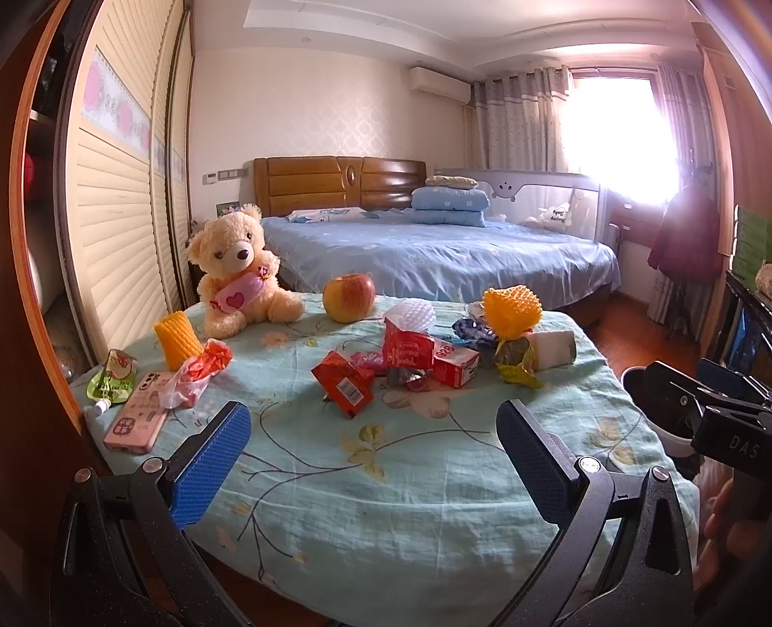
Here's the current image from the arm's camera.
Would the white crumpled packet located at (x=553, y=347) survive a crop that discards the right half of the image? Answer in JSON.
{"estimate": "no"}
If you rotated the image a full 360 degrees, which side of the white crumpled packet located at (x=553, y=347) would the apple be on, left or right? Answer in JSON.
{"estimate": "left"}
Put a dot at the midpoint of the gold foil wrapper and the apple: is the gold foil wrapper to the dot's right or left? Answer in JSON.
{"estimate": "right"}
Does reaching the red pouch with the camera take a longer move than reaching the apple? Answer in JSON.
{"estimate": "no"}
Someone sharing the camera's viewpoint is told to glance toward the gold foil wrapper. With 12 o'clock straight ahead, should they glance nearer 3 o'clock or 9 o'clock? Answer in JSON.
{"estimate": "3 o'clock"}
Would the gold foil wrapper lead if the apple and the gold foil wrapper got reeled in toward the camera together? Answer in JSON.
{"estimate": "yes"}
